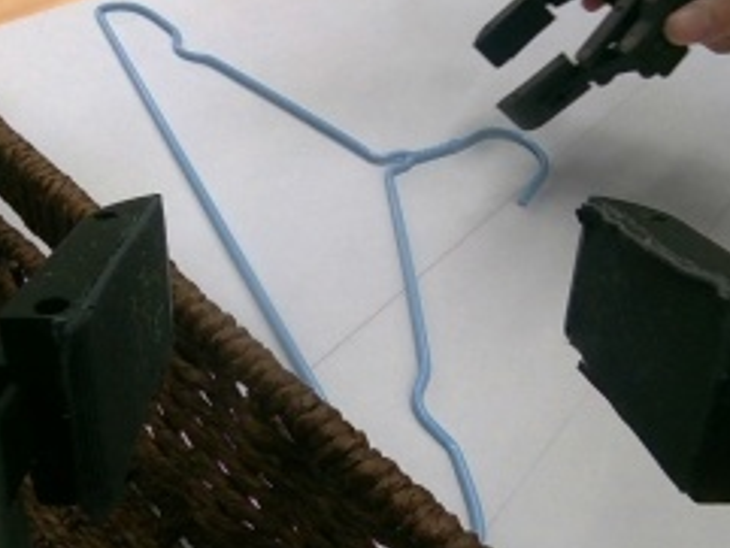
From the camera, how far is the surface at (116, 479) (cm)?
Answer:
8.5
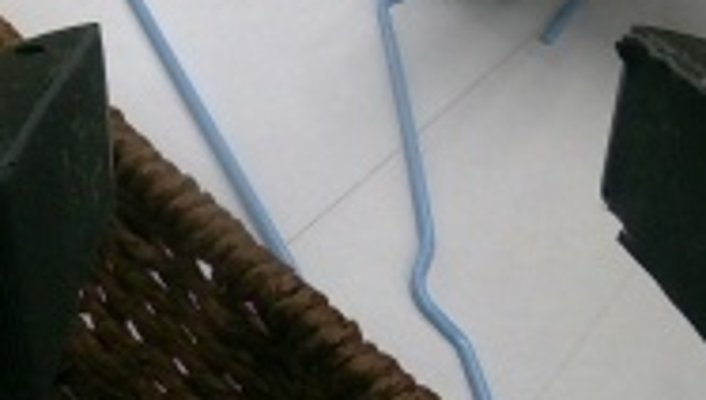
From the camera, how far is the surface at (186, 292) (cm)?
Answer:
15.6
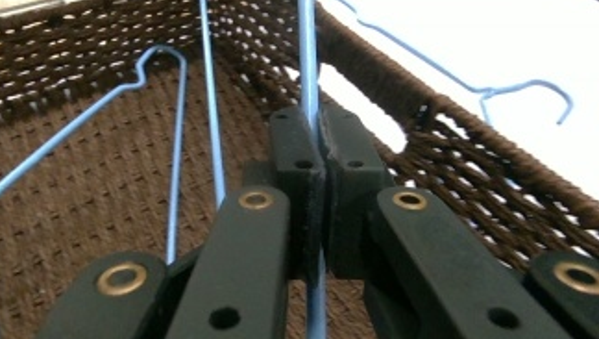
From the camera, how far is the surface at (533, 293) (cm)?
Answer:
6.4
